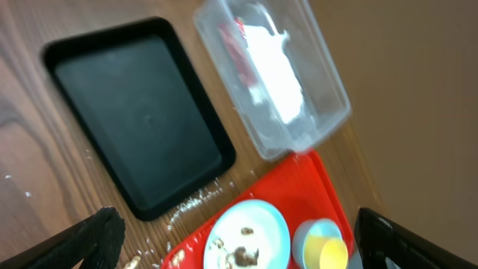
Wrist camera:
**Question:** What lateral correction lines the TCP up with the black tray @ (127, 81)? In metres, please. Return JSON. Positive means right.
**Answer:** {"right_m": -0.177}

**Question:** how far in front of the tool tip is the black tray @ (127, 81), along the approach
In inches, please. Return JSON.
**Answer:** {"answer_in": 12.1}

